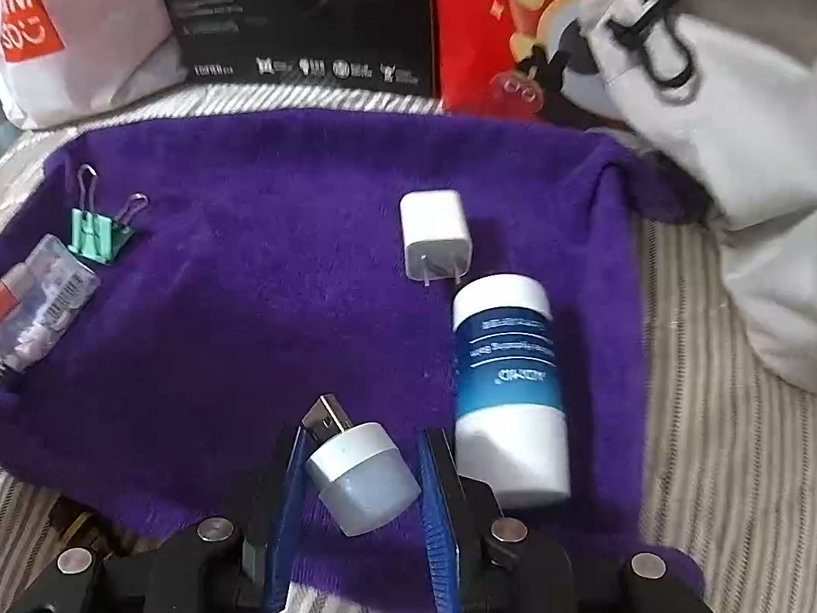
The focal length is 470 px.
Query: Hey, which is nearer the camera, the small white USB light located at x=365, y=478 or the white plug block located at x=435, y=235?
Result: the small white USB light
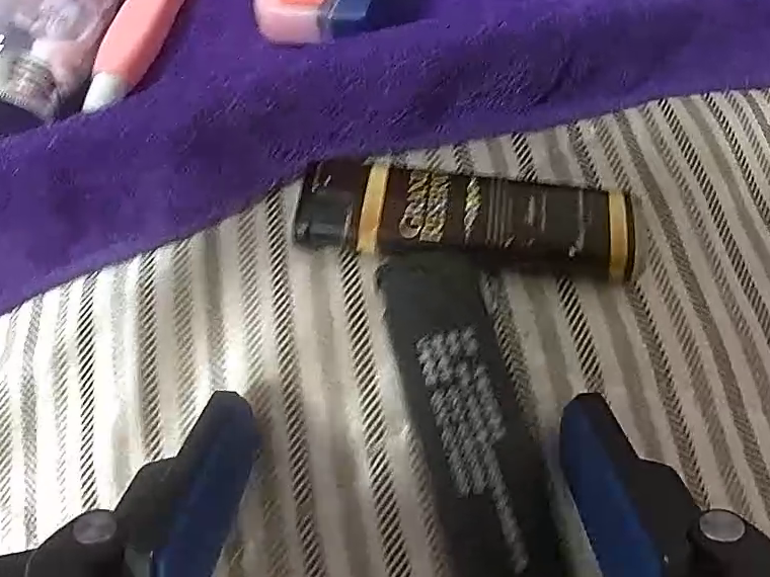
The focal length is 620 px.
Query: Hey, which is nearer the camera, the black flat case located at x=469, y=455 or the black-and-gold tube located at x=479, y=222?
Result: the black flat case
